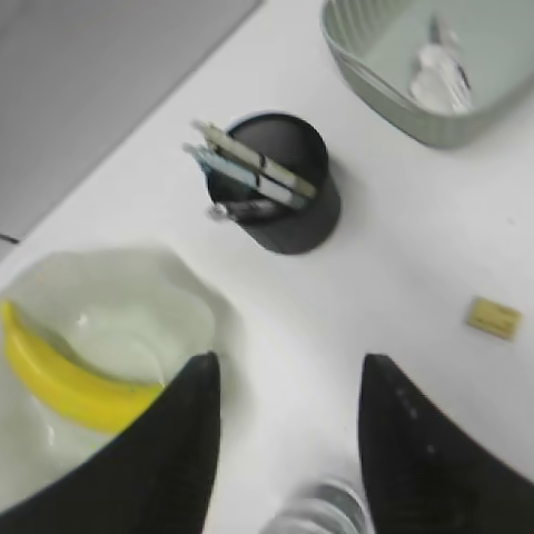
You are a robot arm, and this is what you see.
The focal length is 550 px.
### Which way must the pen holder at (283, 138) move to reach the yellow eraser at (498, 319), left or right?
Right.

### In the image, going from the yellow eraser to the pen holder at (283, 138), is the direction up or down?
Up.

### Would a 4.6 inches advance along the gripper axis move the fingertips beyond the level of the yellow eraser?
No.

